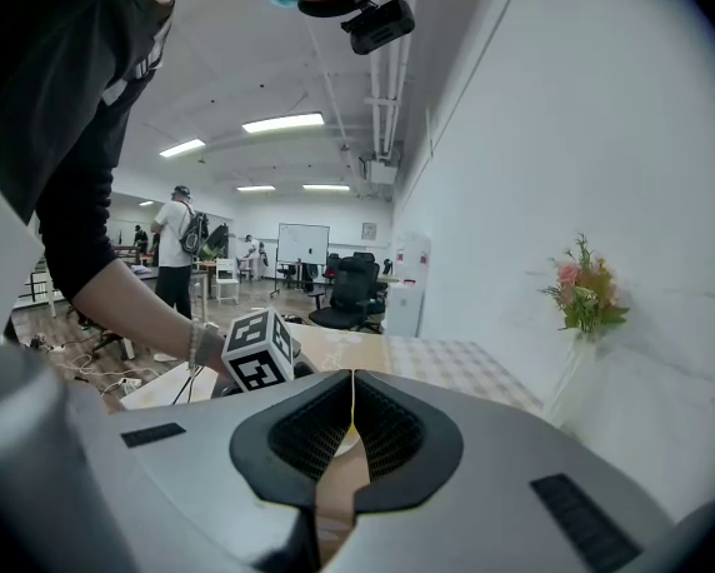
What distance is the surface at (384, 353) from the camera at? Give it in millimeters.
Seen from the camera, the surface at (384, 353) lies at a depth of 588 mm.
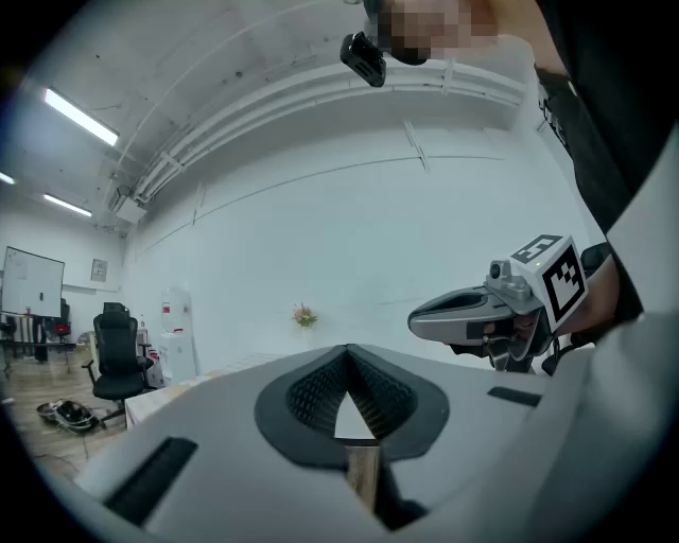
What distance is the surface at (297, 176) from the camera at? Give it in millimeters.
Seen from the camera, the surface at (297, 176) lies at a depth of 1196 mm.
